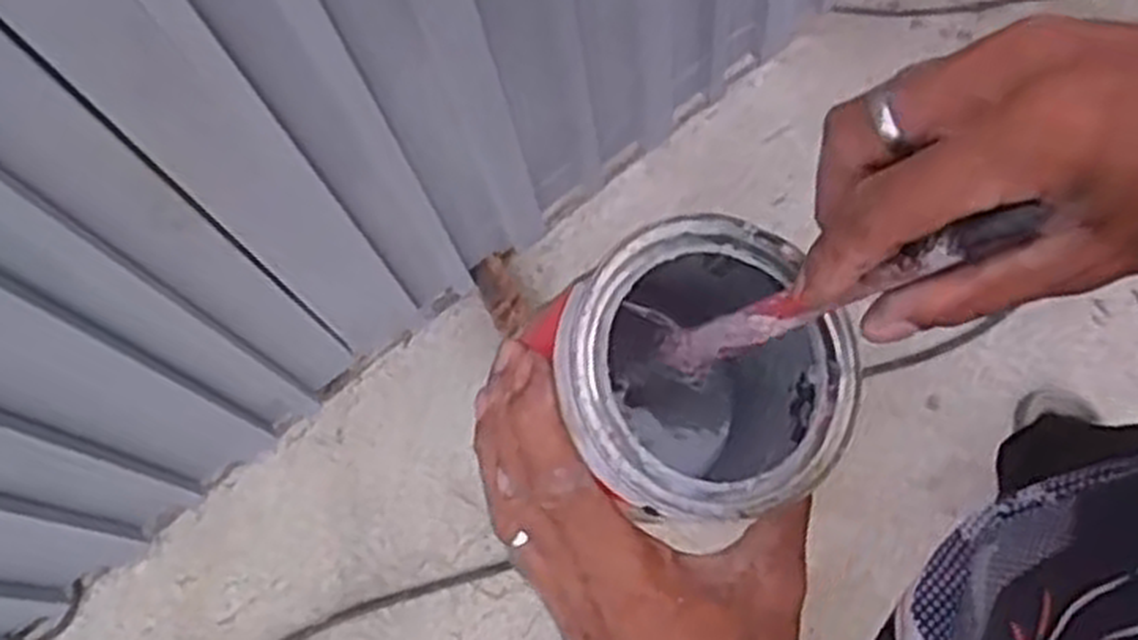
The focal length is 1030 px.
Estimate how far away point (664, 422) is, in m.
0.35
